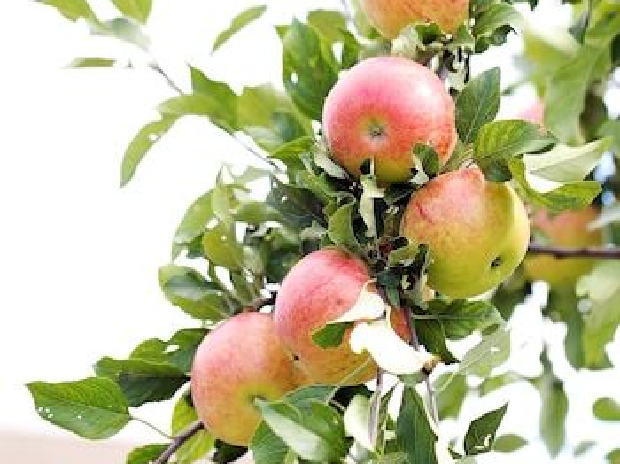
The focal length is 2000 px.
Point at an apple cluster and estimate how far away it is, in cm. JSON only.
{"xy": [387, 156], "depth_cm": 110.0}
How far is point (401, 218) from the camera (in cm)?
110.6
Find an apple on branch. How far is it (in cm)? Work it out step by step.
Pixel: (323, 307)
Edges: (316, 250), (342, 383)
Apparent span = √((342 − 316)² + (383 − 250)²) = 136 px
Physical span ≈ 7.2 cm
Distance = focal length × physical span ÷ apparent span = 2000 × 7.2 ÷ 136 = 105.9 cm
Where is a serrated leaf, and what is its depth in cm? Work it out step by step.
Pixel: (82, 406)
Edges: (31, 394), (130, 417)
Apparent span = √((130 − 31)² + (417 − 394)²) = 102 px
Physical span ≈ 5.9 cm
Distance = focal length × physical span ÷ apparent span = 2000 × 5.9 ÷ 102 = 115.7 cm
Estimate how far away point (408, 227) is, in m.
1.088
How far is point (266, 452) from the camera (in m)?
1.022
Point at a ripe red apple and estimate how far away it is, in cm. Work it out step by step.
Pixel: (240, 374)
Edges: (217, 436), (264, 314)
Apparent span = √((264 − 217)² + (436 − 314)²) = 131 px
Physical span ≈ 7.5 cm
Distance = focal length × physical span ÷ apparent span = 2000 × 7.5 ÷ 131 = 114.5 cm
